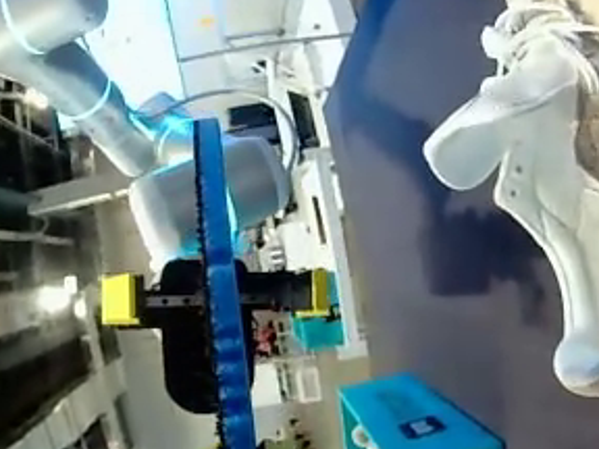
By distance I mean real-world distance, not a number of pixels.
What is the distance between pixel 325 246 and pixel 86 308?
22.754 feet

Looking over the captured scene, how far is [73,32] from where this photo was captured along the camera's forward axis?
0.422 meters

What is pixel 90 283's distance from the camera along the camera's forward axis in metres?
7.302

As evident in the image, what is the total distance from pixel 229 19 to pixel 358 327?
3.483 meters

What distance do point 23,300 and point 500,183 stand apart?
688.6cm

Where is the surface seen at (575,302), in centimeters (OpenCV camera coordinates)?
(15.5, 3.8, 20.7)

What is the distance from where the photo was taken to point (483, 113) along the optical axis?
6.19 inches

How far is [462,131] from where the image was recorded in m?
0.174

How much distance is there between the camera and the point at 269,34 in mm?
4328

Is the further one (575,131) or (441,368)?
(441,368)

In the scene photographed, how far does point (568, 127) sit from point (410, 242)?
1.723ft

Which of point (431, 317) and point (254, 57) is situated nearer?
point (431, 317)

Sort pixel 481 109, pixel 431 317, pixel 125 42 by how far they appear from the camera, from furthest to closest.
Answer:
1. pixel 125 42
2. pixel 431 317
3. pixel 481 109

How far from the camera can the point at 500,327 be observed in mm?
437

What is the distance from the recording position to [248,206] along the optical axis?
1.537 feet

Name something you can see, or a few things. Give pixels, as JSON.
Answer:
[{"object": "insole", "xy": [221, 327]}]

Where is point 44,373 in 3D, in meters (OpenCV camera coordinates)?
(-3.923, 2.238, 5.682)

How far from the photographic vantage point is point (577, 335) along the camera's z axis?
0.193m
